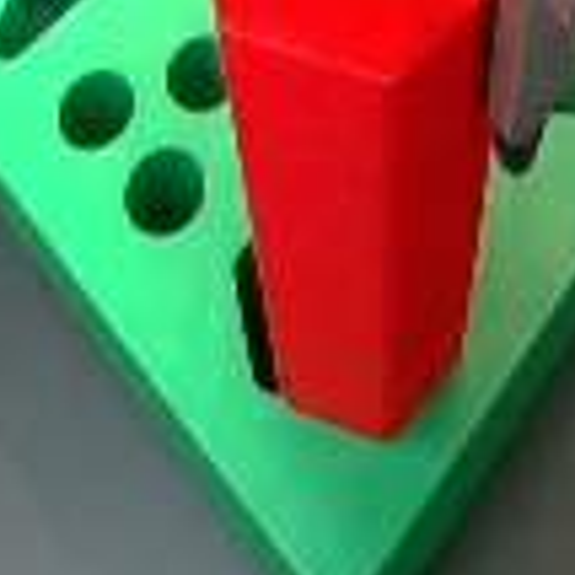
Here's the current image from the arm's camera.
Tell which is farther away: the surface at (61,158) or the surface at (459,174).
the surface at (61,158)
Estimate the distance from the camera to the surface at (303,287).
14.4 cm
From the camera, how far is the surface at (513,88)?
11.6 cm
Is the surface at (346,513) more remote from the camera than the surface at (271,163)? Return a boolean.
true
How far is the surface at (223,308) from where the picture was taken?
21.2 cm
